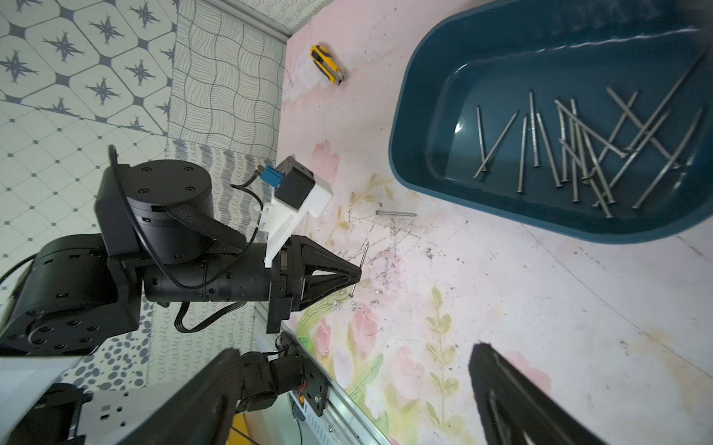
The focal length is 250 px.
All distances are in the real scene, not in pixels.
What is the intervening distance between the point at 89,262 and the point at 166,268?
0.061 meters

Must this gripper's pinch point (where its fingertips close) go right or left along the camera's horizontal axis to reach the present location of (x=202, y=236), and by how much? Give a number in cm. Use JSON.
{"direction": "left", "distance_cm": 12.7}

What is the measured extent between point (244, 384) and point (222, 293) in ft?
1.065

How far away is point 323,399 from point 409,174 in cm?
43.5

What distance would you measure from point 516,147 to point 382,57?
267mm

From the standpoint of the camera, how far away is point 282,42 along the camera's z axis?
73.2 cm

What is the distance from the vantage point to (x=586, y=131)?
213 mm

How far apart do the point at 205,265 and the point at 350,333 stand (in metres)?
0.292

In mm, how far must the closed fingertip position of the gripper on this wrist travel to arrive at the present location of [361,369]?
371

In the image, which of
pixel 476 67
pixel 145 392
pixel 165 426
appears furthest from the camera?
pixel 145 392

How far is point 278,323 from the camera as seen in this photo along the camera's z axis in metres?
0.238

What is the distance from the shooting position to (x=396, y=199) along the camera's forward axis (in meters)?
0.376

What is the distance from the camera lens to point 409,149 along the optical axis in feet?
1.035

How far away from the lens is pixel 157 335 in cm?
64.1

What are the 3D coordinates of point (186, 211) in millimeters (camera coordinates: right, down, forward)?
(-124, -4, 186)

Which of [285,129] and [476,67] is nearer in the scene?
[476,67]

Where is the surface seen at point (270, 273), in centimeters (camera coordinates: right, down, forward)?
(-8.1, 5.1, 24.6)

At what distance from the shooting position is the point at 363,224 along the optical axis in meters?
0.428

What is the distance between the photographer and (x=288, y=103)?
2.216ft

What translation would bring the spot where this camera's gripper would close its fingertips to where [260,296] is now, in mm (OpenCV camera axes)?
(-93, 23, 152)

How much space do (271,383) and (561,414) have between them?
51.1 cm

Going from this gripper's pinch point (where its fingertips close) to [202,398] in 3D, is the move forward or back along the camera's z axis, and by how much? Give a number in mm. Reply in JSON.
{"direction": "back", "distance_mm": 22}

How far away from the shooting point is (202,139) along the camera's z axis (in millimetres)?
643

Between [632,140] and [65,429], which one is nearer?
[632,140]

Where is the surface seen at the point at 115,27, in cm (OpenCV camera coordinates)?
(-49.7, -37.1, 52.0)

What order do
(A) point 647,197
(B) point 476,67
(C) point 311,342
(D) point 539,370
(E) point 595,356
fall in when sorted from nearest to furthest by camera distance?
(A) point 647,197, (E) point 595,356, (D) point 539,370, (B) point 476,67, (C) point 311,342
